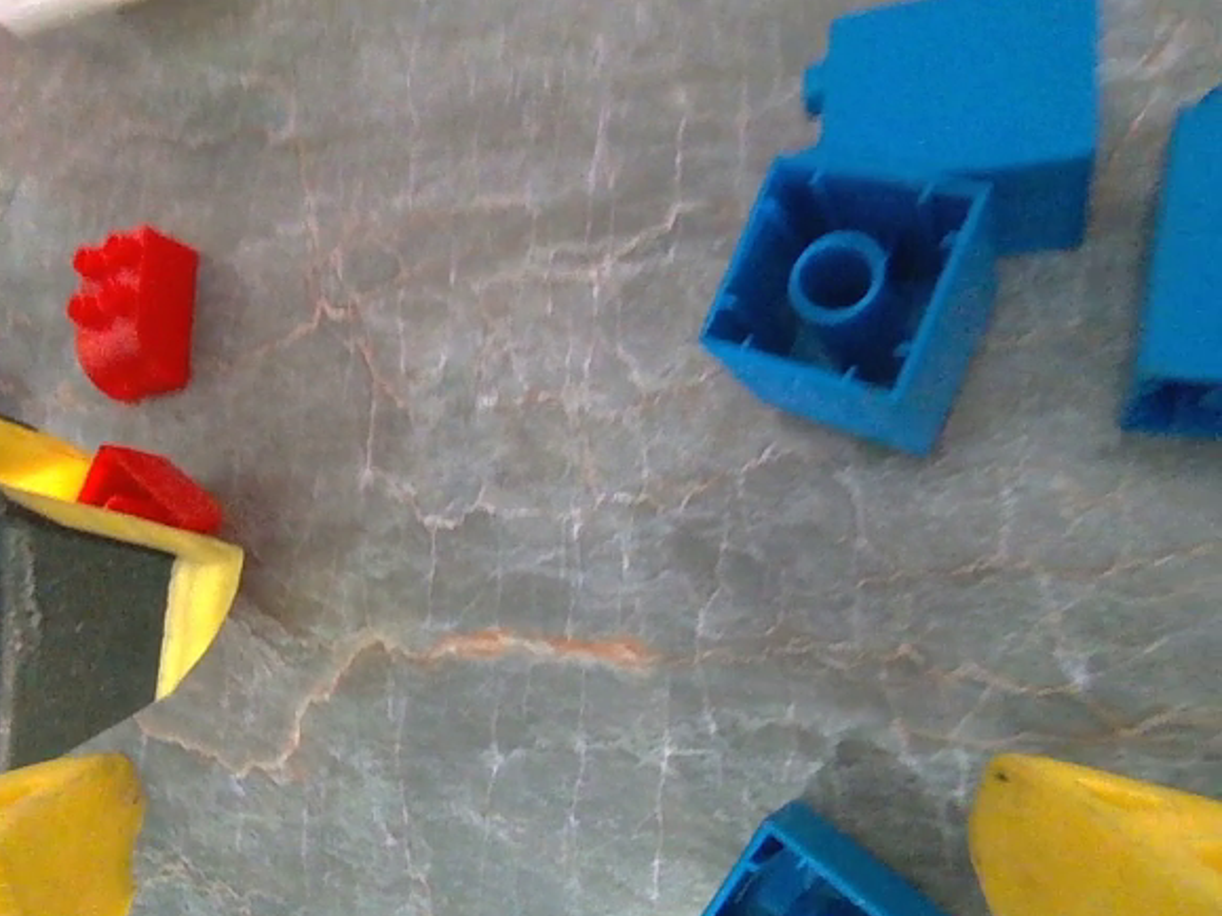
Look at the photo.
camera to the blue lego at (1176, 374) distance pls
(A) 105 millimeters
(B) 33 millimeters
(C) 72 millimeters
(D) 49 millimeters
A

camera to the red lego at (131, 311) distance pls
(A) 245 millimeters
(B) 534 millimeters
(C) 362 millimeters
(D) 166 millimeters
A

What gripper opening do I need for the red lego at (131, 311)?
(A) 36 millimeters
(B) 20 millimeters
A

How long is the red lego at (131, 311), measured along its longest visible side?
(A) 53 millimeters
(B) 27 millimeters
A

